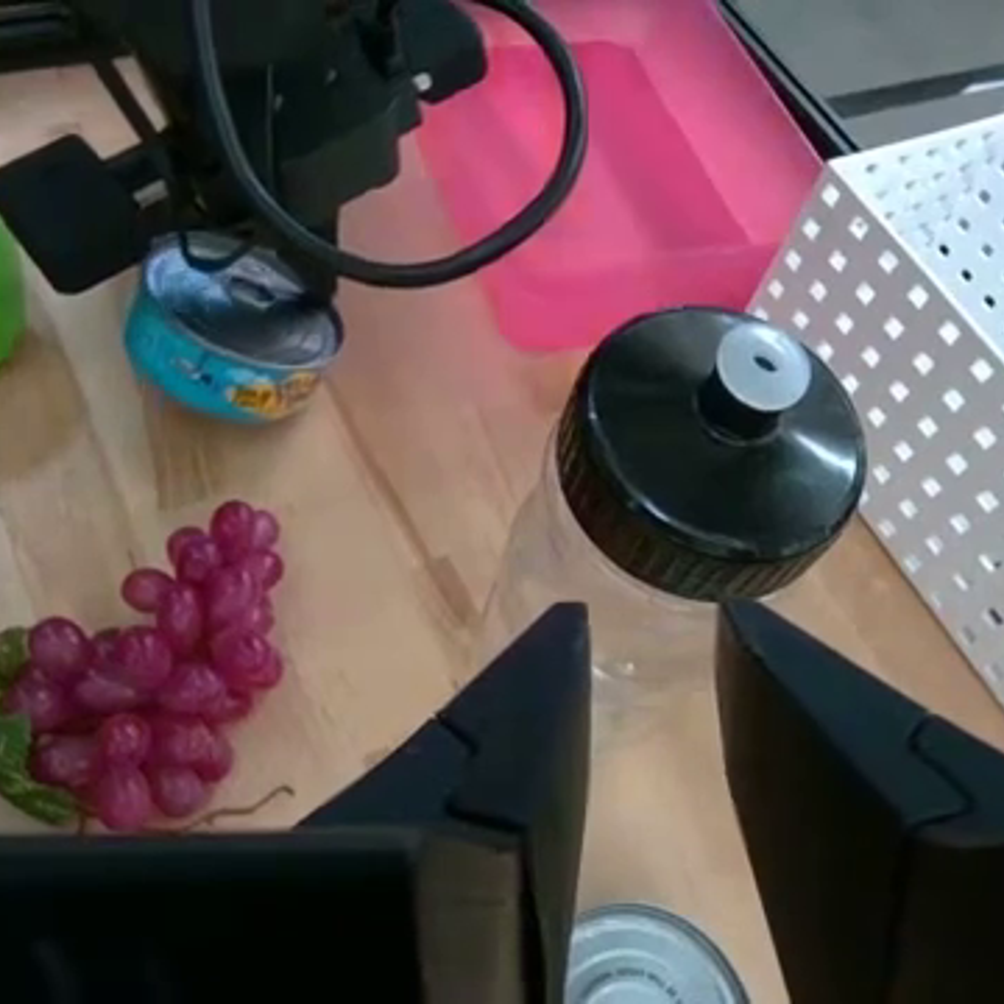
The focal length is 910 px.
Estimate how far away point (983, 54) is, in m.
2.384
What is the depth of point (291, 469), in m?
0.395
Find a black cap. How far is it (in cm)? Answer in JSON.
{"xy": [706, 458], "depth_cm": 18.6}
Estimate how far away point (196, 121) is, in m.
0.305
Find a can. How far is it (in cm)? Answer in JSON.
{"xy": [232, 333], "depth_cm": 34.9}
